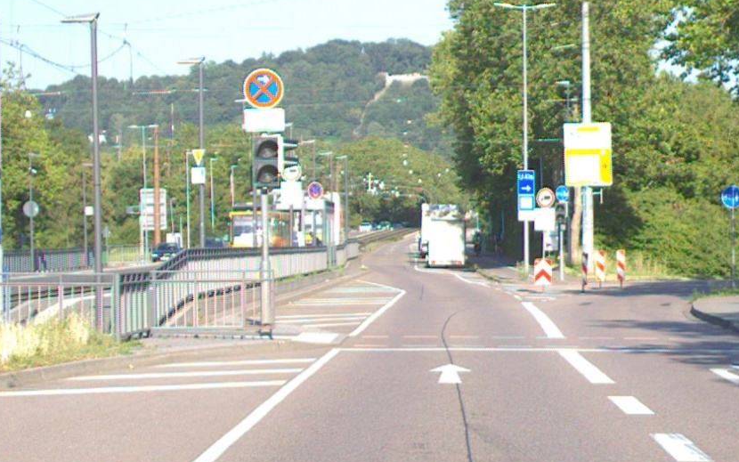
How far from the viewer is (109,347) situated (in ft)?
114

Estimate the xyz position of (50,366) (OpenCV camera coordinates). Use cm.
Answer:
(-322, 136, 3099)

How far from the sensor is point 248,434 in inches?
895

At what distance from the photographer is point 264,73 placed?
4632 cm

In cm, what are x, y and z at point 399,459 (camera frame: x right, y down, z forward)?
(20, 151, 2027)

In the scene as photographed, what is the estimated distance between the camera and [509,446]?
21886mm

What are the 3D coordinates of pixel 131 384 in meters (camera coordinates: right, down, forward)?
(-2.30, 1.47, 29.63)

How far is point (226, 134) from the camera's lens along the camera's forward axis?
60.5 meters

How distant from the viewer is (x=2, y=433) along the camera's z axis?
2250 cm

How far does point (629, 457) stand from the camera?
2084 centimetres

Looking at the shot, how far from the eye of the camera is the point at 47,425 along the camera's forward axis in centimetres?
2367

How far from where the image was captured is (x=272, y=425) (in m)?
24.1
